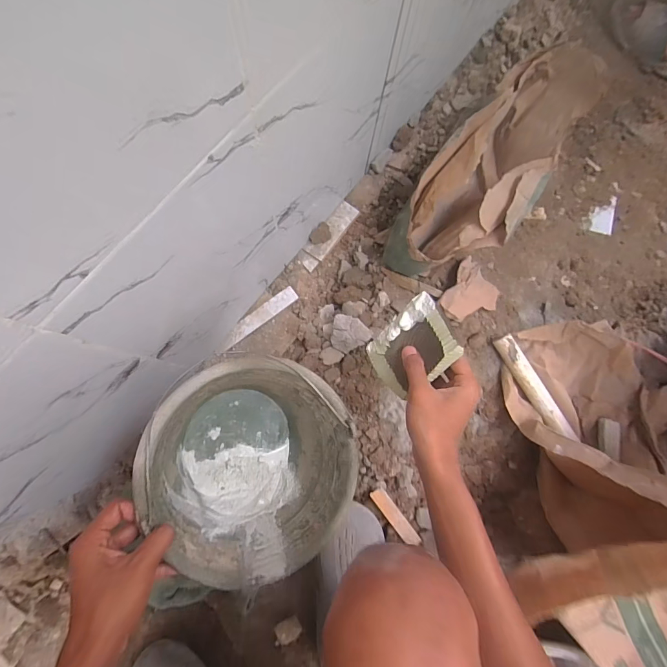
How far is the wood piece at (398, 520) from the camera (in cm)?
63.7
